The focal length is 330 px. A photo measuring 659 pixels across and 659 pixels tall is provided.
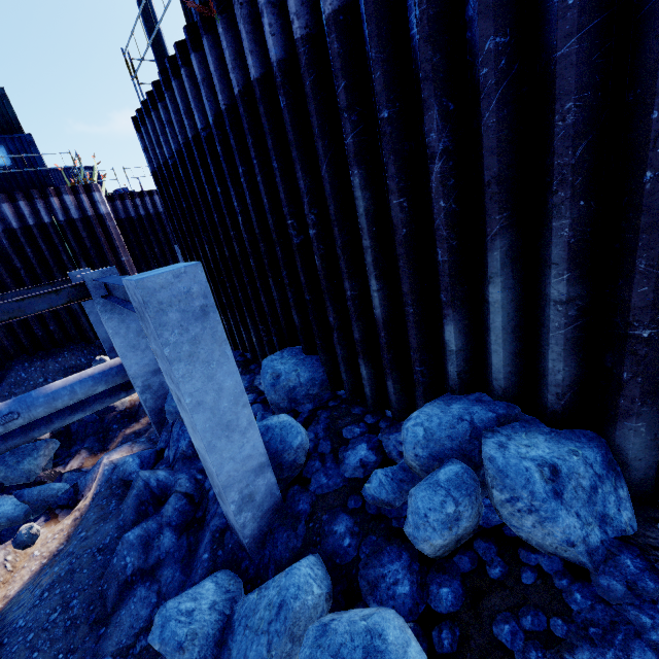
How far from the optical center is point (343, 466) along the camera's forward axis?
172 inches

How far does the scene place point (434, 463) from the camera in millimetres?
3338

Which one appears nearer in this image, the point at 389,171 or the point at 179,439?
the point at 389,171

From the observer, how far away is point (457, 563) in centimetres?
295

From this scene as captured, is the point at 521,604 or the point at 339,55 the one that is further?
the point at 339,55

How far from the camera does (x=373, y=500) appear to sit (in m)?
3.73

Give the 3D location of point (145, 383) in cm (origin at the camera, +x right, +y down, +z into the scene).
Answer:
(-425, 125, 761)

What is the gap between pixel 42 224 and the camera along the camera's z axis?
13320mm

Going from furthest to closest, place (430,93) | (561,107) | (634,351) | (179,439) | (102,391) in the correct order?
(102,391), (179,439), (430,93), (634,351), (561,107)

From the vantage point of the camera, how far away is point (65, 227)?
13695 millimetres

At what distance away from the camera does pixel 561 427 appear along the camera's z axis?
3.08 m

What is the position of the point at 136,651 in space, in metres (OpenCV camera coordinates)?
(-2.32, 3.87, 3.96)

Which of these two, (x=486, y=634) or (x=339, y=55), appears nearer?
(x=486, y=634)

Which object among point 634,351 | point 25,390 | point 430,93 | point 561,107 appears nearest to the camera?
point 561,107

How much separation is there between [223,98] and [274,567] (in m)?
6.50

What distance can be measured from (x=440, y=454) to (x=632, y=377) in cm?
171

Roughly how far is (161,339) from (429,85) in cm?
324

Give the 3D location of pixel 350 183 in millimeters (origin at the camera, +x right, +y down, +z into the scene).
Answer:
(256, -1765, 3992)

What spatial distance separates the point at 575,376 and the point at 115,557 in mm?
6308

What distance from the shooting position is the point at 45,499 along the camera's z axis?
24.4 ft

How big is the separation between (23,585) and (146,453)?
260 centimetres

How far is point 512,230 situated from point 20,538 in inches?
382

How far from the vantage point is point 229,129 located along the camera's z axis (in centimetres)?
518
